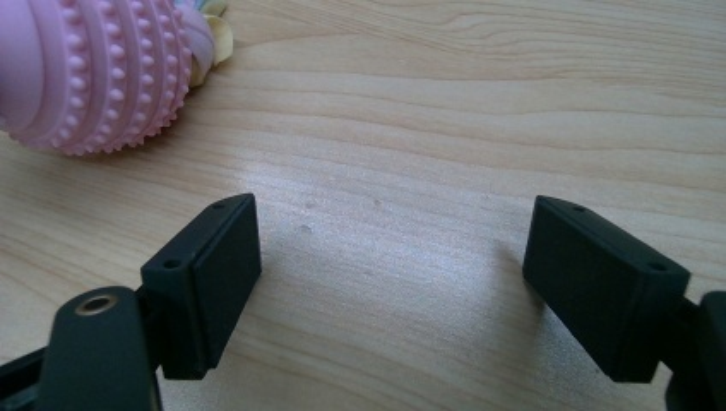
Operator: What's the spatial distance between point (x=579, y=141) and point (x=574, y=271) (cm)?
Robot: 6.8
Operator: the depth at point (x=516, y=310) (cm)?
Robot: 9.6
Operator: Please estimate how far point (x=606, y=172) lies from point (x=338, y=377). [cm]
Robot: 10.1
